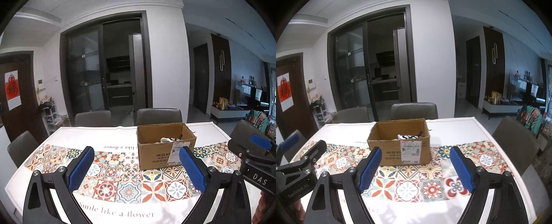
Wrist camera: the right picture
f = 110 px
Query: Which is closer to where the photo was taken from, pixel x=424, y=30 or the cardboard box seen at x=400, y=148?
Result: the cardboard box seen at x=400, y=148
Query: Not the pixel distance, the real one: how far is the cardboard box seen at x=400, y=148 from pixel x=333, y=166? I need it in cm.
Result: 40.8 centimetres
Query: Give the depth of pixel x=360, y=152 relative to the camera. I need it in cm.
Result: 51.3 centimetres
